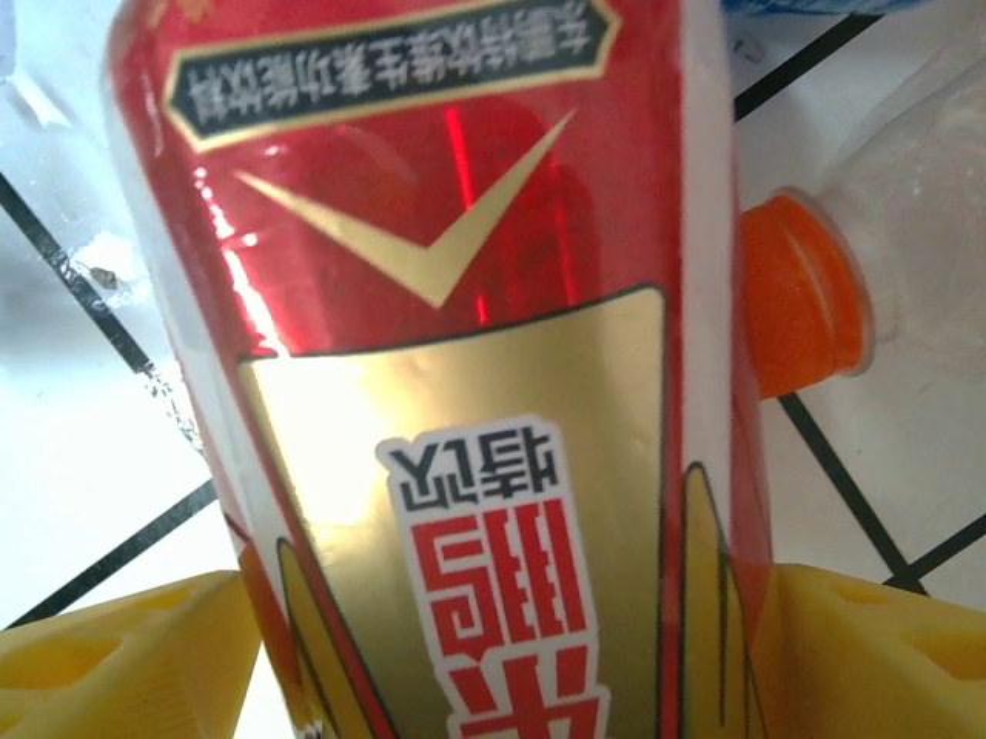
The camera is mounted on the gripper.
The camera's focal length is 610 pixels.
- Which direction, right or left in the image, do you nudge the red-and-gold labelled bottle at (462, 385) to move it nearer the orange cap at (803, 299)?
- Right
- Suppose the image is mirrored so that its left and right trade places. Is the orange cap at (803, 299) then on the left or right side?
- Left
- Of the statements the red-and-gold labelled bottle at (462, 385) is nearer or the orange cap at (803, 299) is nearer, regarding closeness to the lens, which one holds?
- The red-and-gold labelled bottle is nearer
